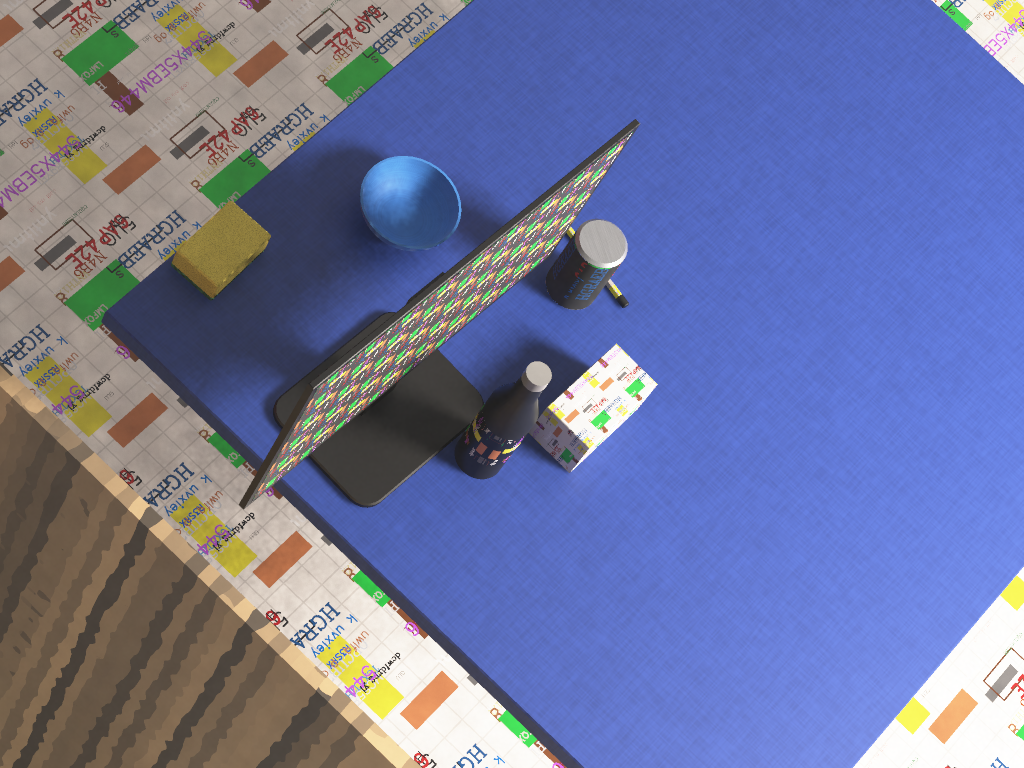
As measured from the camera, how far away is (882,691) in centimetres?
354.7

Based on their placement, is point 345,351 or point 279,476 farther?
point 345,351

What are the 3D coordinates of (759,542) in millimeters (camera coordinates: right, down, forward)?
(297, 190, 3582)

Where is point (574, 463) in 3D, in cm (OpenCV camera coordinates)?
(7.4, 9.4, 352.1)

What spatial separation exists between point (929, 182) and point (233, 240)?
0.959 meters

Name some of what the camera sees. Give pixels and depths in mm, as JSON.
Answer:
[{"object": "sponge", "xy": [220, 250], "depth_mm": 3483}, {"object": "box", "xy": [592, 408], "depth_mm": 3503}]

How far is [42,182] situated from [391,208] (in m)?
1.095

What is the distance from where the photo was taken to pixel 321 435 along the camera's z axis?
329.0 cm

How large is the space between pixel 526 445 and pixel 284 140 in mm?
1310

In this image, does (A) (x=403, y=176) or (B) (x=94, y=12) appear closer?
(A) (x=403, y=176)

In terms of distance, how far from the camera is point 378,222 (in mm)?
3604

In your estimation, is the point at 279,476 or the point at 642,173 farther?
the point at 642,173

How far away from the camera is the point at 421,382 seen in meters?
3.523

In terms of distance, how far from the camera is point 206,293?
3488 mm

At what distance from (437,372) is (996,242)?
814 millimetres

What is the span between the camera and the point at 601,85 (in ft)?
12.450

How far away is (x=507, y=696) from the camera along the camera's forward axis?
3398mm

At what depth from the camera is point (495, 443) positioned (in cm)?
341.7
